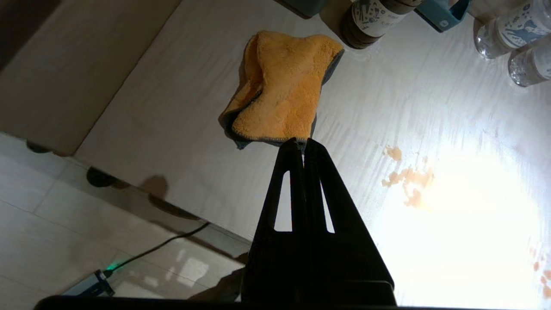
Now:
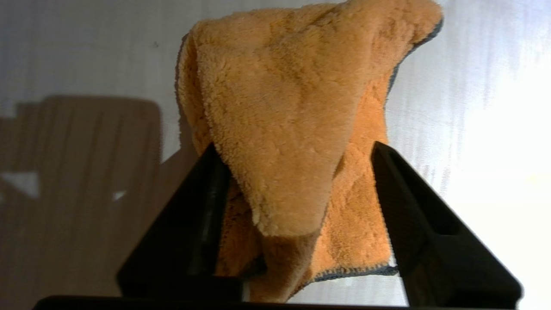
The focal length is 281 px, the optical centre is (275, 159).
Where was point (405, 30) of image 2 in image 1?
[329, 50]
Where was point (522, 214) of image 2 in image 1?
[387, 170]
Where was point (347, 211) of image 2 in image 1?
[295, 115]
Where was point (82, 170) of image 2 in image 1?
[201, 64]
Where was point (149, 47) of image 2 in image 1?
[240, 34]
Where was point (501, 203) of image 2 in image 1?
[376, 158]
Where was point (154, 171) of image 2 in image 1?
[226, 75]
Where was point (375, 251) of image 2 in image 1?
[302, 132]
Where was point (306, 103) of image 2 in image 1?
[288, 55]
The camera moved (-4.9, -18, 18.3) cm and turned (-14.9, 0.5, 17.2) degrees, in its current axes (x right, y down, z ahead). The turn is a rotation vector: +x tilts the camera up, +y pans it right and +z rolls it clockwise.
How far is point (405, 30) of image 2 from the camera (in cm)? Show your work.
Match in image 1: (329, 50)
Lens distortion: small
Corrected for the turn = (329, 50) rotated by (14.9, -0.5, -17.2) degrees = (283, -58)
Parallax in x = 283 − 405 = -122 px
Pixels from centre = 283 − 275 = 8 px
Depth = (focal length × move right − pixels from centre × move ahead) ÷ parallax = (281 × (-4.9) − 8 × 18.3) ÷ (-122) = (-1376.9 − 146.4) ÷ (-122) = -1523.3 ÷ (-122) = 12.5 cm
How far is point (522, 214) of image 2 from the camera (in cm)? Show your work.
Match in image 1: (387, 170)
Lens distortion: small
Corrected for the turn = (387, 170) rotated by (14.9, -0.5, -17.2) degrees = (376, 62)
Parallax in y = 62 − 214 = -152 px
Pixels from centre = 62 − 159 = -97 px
Depth = (focal length × move down − pixels from centre × move ahead) ÷ parallax = (281 × (-18) − (-97) × 18.3) ÷ (-152) = (-5058 − (-1775.1)) ÷ (-152) = -3282.9 ÷ (-152) = 21.6 cm
